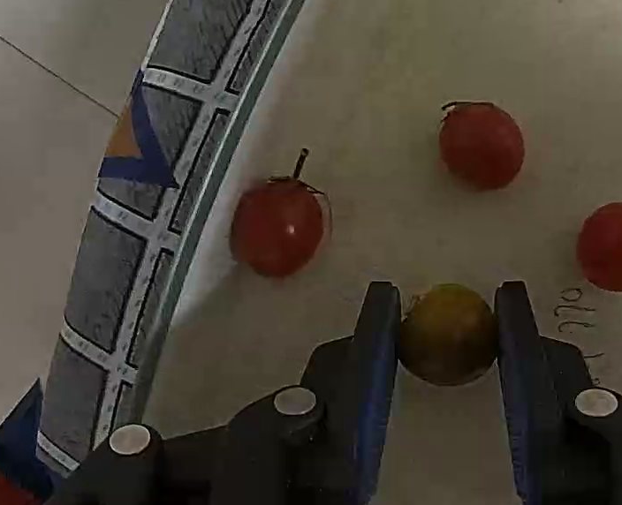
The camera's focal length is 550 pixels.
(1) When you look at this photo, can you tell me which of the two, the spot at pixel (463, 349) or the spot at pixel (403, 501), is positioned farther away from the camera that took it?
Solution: The spot at pixel (403, 501)
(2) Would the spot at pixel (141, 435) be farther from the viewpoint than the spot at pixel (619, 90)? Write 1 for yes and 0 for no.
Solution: 0
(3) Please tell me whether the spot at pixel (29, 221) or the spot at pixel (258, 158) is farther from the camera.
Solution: The spot at pixel (29, 221)
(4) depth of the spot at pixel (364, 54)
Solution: 5.4 inches
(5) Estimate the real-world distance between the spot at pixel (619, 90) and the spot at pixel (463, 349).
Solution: 3.1 inches
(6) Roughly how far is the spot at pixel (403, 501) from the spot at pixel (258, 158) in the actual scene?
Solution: 3.7 inches
